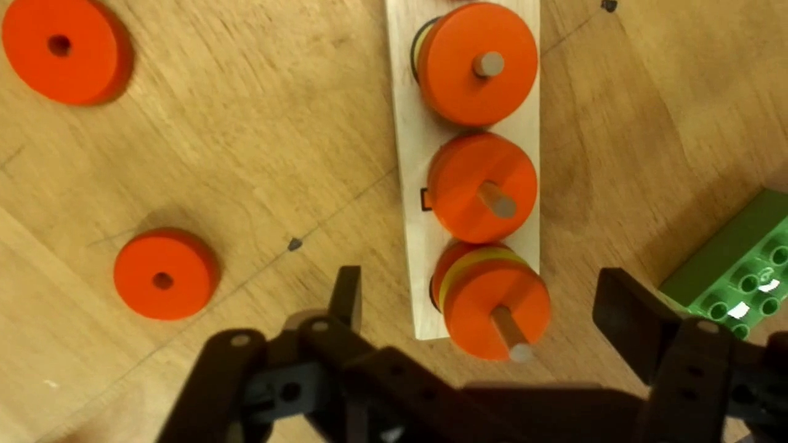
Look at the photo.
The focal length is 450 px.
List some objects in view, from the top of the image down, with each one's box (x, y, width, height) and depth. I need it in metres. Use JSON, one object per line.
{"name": "orange wooden disc", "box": [2, 0, 131, 105], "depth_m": 0.149}
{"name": "wooden peg board", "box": [387, 0, 154, 340], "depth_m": 0.163}
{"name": "orange wooden disc", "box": [417, 2, 122, 125], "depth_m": 0.140}
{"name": "orange wooden disc", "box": [427, 133, 110, 111], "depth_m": 0.148}
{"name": "green toy brick", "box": [659, 190, 129, 149], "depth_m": 0.183}
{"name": "orange wooden disc", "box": [114, 228, 105, 92], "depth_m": 0.176}
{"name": "orange wooden disc", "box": [430, 242, 51, 69], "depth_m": 0.172}
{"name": "yellow wooden disc", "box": [438, 247, 90, 65], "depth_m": 0.160}
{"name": "orange wooden disc", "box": [444, 260, 106, 101], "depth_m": 0.151}

